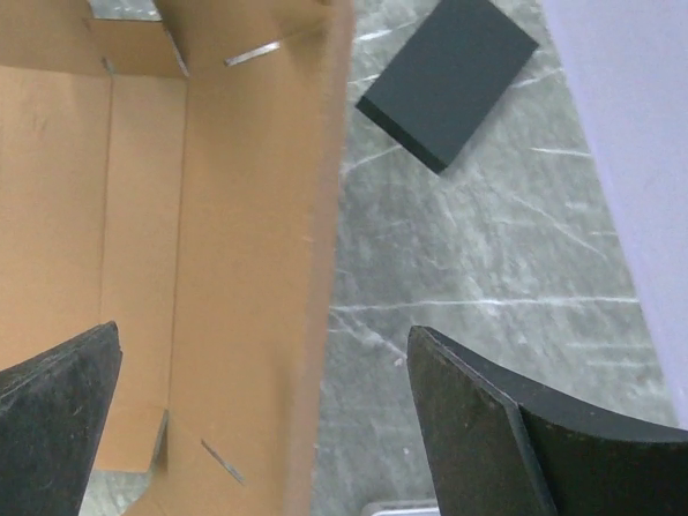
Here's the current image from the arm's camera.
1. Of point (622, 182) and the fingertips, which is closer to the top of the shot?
point (622, 182)
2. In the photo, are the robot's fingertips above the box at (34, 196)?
no
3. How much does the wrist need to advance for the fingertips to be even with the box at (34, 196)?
approx. 20.6 cm
